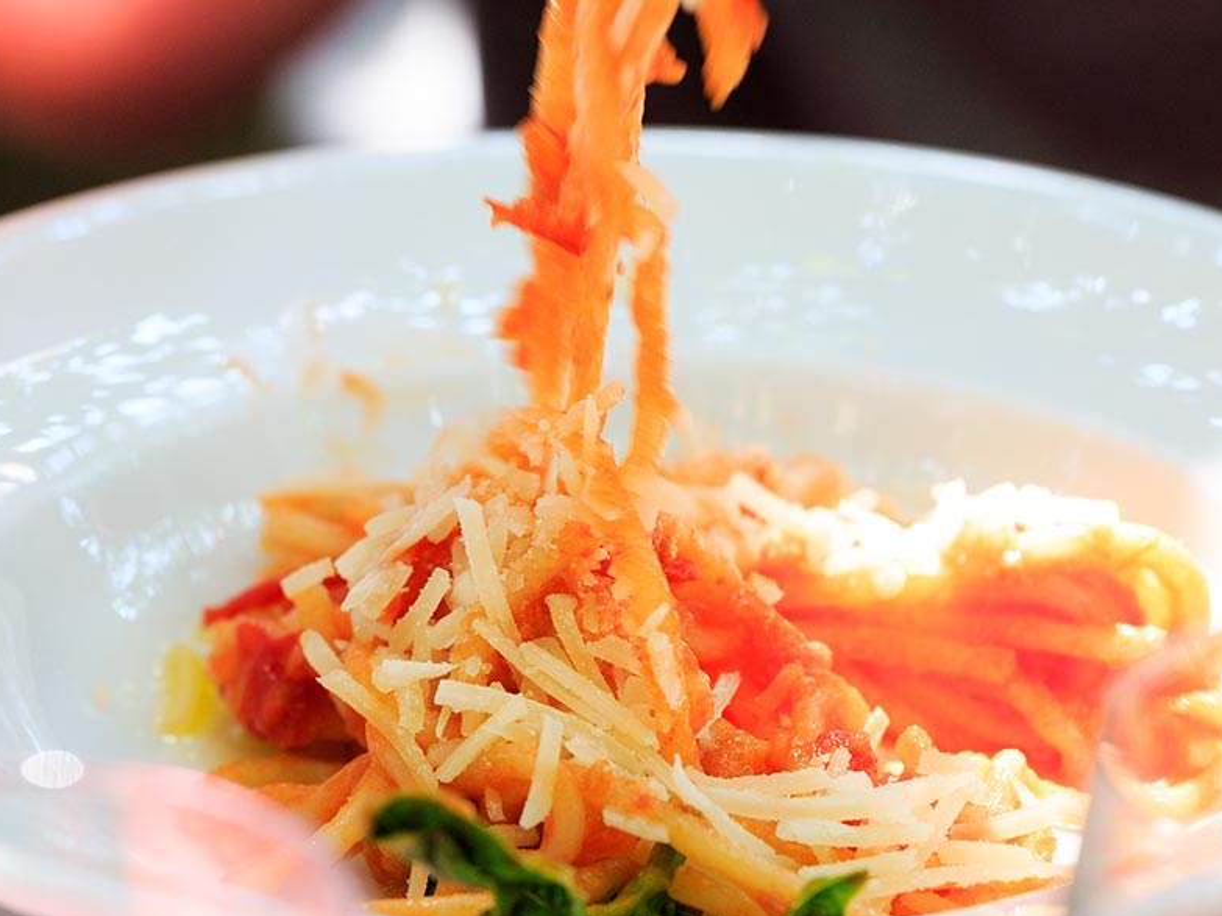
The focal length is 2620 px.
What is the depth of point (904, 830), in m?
0.432
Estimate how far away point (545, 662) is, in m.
0.445
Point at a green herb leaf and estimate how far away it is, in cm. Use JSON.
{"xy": [483, 868], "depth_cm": 36.1}
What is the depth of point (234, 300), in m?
0.604
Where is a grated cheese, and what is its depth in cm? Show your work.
Pixel: (484, 567)
Edge pixels: (462, 500), (514, 639)
Span in pixels = √((514 − 462)² + (639 − 500)²) = 148 px
Actual span ≈ 2.6 cm
Depth = focal length × actual span ÷ span in pixels = 2620 × 2.6 ÷ 148 = 46.0 cm
